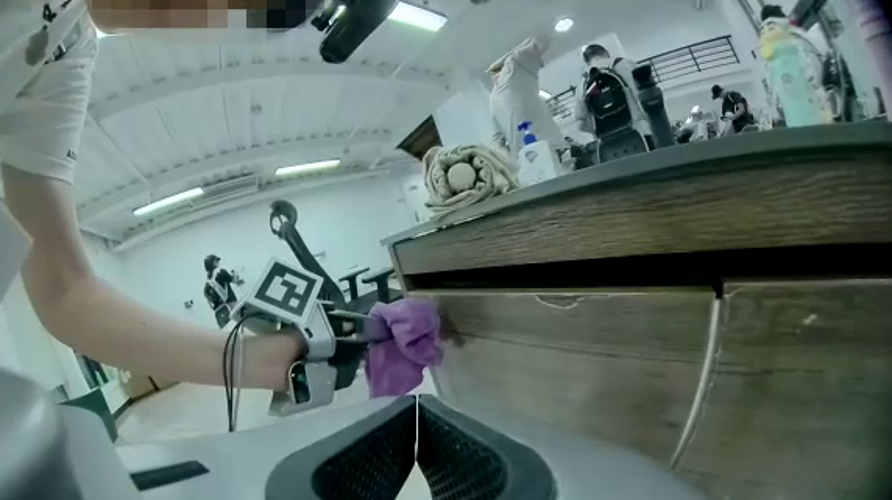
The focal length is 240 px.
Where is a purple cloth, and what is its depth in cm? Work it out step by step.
Location: (395, 363)
Opposite edges: (370, 347), (442, 347)
Apparent size = 442 - 370 = 72 px
Actual size ≈ 9.9 cm
Distance from the camera = focal length · actual size / apparent size = 240 · 9.9 / 72 = 33.0 cm
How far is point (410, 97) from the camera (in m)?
3.109
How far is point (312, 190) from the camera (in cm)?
456.1
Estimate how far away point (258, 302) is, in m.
0.202
